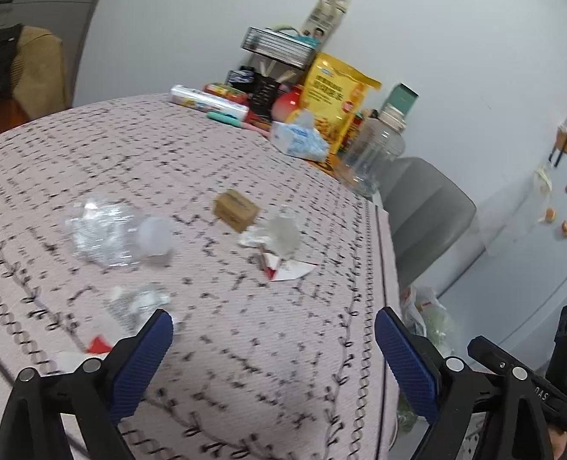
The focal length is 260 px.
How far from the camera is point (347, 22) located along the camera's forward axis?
775mm

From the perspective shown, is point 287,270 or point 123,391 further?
point 287,270

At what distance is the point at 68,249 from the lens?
0.177 metres

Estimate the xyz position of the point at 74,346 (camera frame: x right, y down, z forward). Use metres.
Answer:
(-0.145, 0.081, 0.127)

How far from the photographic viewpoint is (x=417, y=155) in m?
0.956

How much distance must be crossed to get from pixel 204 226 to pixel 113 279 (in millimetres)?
125

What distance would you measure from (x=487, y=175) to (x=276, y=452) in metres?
1.236

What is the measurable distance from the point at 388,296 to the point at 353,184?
328 millimetres

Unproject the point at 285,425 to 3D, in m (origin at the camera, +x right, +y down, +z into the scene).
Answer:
(0.003, 0.147, 0.159)

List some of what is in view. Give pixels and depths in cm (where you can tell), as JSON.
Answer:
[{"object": "small cardboard box", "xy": [236, 210], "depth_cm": 29.5}, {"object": "red-and-white wrapper", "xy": [290, 268], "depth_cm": 30.0}, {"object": "fridge", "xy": [551, 230]}, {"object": "yellow snack bag", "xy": [337, 93], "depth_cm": 68.8}, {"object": "crumpled clear plastic wrap", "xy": [113, 234]}, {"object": "tissue pack", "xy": [298, 140], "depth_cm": 57.5}]

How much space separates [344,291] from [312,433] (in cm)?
18.4

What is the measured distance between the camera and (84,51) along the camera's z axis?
1.029 metres

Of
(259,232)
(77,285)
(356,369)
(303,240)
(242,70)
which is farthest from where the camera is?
(242,70)

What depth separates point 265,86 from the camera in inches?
32.41

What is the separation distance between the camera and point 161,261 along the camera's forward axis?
22.4cm

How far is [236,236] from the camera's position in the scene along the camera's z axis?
0.302 m

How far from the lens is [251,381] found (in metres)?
0.178

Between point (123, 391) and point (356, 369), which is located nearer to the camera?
point (123, 391)
